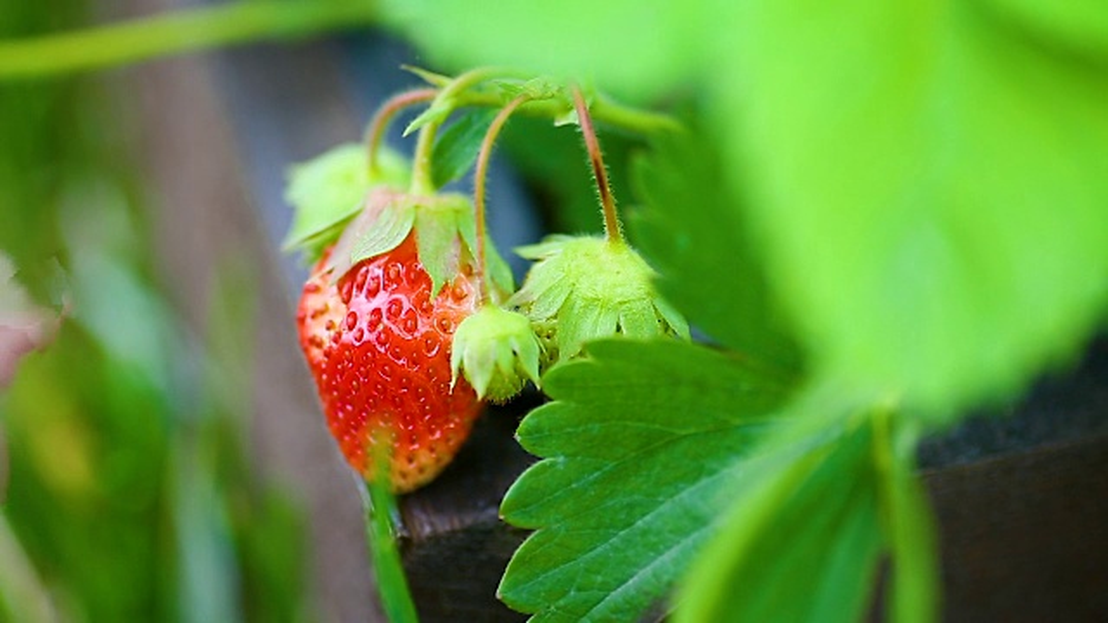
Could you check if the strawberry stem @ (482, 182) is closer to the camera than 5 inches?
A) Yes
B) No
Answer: B) No
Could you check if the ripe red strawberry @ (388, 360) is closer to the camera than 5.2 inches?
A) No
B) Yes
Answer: A) No
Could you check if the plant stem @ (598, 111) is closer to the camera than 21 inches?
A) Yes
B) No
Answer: A) Yes
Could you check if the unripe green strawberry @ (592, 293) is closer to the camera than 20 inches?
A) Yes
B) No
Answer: A) Yes
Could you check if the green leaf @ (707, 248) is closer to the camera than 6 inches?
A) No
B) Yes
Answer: A) No
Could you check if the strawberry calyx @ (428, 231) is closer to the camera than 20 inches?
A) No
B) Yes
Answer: B) Yes
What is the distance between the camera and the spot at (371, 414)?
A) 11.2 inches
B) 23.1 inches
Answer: A) 11.2 inches
